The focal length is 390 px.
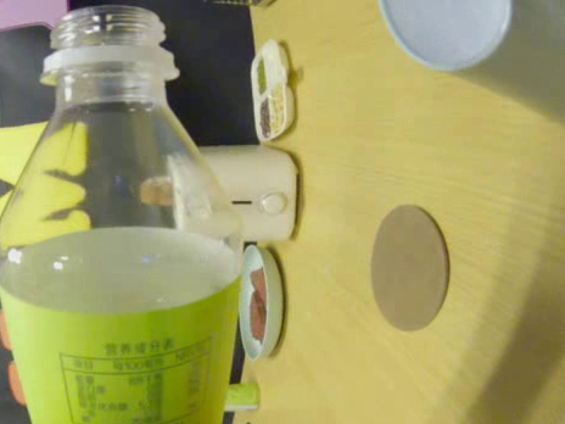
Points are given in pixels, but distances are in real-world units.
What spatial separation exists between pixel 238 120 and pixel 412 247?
0.551m

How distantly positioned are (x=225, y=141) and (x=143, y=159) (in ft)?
2.413

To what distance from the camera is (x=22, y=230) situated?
6.7cm

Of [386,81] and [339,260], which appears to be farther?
[339,260]

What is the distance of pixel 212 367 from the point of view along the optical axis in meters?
0.087

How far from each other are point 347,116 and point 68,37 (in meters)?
0.423

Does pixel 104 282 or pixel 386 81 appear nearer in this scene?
pixel 104 282

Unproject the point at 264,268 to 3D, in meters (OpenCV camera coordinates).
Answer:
(-0.029, 0.109, 0.666)

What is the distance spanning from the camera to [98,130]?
0.252 ft

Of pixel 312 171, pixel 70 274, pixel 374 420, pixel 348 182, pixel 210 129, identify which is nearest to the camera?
pixel 70 274

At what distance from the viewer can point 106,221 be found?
0.071m

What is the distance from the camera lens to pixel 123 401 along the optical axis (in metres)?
0.071

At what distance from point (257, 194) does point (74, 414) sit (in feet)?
1.710

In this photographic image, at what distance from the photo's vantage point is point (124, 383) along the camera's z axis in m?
0.071

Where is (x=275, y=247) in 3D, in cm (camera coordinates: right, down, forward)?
(-1.2, 7.7, 74.6)

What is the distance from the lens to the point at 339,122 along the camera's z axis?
49.4 centimetres

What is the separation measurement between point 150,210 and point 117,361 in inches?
1.45

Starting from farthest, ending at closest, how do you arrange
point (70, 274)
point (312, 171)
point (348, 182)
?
point (312, 171), point (348, 182), point (70, 274)

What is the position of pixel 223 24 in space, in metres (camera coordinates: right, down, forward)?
(-0.080, -0.456, 0.742)

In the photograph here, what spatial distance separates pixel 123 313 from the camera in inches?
2.71

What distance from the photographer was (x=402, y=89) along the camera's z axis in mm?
345
